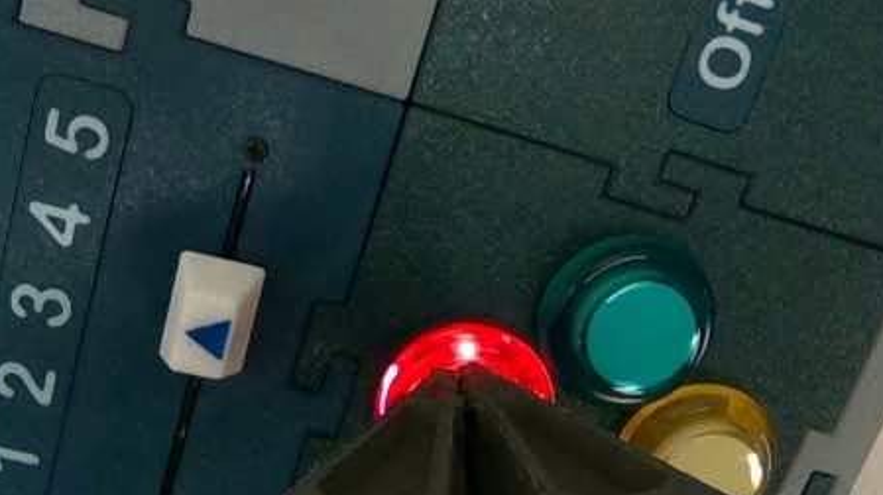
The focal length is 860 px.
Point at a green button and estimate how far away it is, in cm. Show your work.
Pixel: (646, 327)
Opposite edges: (597, 374), (683, 299)
Span in the image = √((683 - 597)² + (374 - 299)²) = 114 px
Real span ≈ 2.0 cm
Depth = focal length × real span / span in the image = 860 × 2.0 / 114 = 15.1 cm
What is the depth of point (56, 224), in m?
0.141
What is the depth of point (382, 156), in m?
0.144
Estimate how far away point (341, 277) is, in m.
0.149
